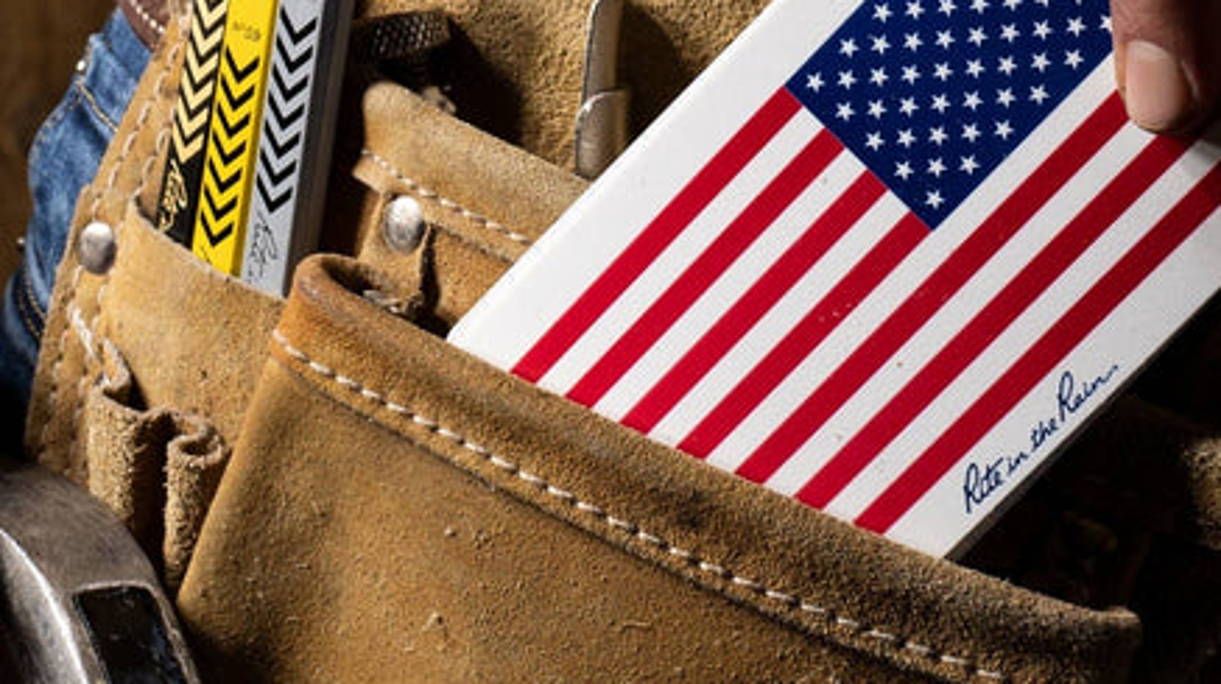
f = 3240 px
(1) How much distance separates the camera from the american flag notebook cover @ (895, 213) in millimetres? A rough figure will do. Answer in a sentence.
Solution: Measured from the camera, the american flag notebook cover @ (895, 213) is 504 mm away.
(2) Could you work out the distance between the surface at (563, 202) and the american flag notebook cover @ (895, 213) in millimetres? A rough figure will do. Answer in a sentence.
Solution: The straight-line distance between the surface at (563, 202) and the american flag notebook cover @ (895, 213) is 52 mm.
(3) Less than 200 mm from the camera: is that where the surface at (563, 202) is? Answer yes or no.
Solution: no
